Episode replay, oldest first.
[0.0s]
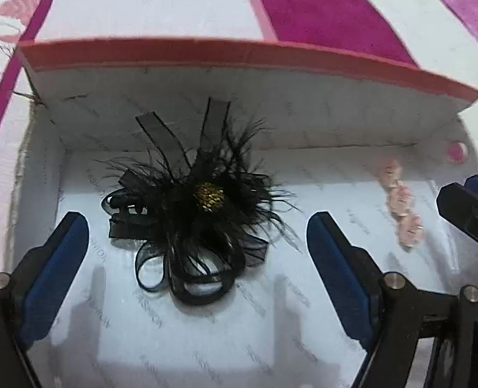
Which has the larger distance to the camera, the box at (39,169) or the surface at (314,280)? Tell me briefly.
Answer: That would be the surface at (314,280).
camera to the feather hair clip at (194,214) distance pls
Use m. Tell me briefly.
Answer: The feather hair clip at (194,214) sits about 0.131 m away.
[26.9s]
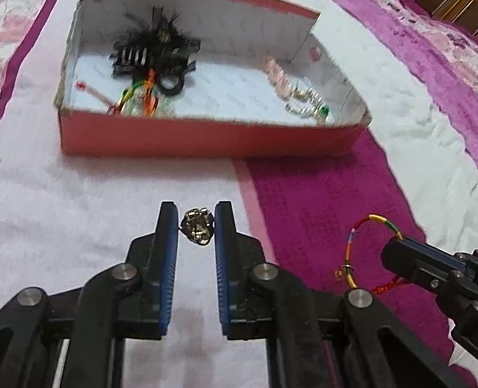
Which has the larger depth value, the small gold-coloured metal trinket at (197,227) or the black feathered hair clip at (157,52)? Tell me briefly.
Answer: It's the black feathered hair clip.
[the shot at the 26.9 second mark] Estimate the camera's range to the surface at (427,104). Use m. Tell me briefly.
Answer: Roughly 0.467 m from the viewpoint.
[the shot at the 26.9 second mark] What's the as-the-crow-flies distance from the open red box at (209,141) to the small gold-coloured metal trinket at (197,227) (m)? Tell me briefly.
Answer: I'd say 0.112 m.
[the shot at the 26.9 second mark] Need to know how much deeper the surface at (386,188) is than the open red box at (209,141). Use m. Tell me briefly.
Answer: Approximately 0.076 m.
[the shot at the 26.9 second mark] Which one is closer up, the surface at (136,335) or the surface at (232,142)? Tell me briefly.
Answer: The surface at (136,335) is closest.
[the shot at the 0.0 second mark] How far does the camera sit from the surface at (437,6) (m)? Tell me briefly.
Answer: I'd estimate 0.403 m.
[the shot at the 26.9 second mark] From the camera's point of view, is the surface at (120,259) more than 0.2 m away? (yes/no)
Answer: no
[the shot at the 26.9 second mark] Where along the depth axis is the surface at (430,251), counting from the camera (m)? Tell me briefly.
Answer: Approximately 0.149 m.
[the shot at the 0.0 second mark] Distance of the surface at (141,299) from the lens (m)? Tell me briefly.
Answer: 0.144 m, roughly.
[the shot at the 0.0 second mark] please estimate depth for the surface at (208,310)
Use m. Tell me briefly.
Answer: 0.150 m from the camera.
